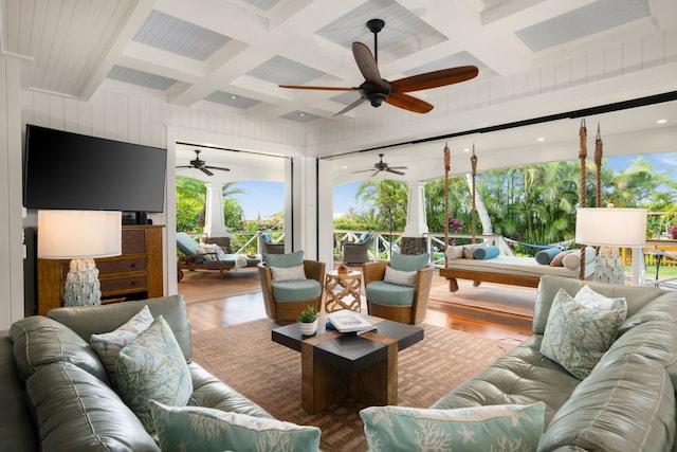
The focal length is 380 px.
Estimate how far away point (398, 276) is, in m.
4.320
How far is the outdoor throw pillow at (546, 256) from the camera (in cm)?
517.6
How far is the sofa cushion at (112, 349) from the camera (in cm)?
153.8
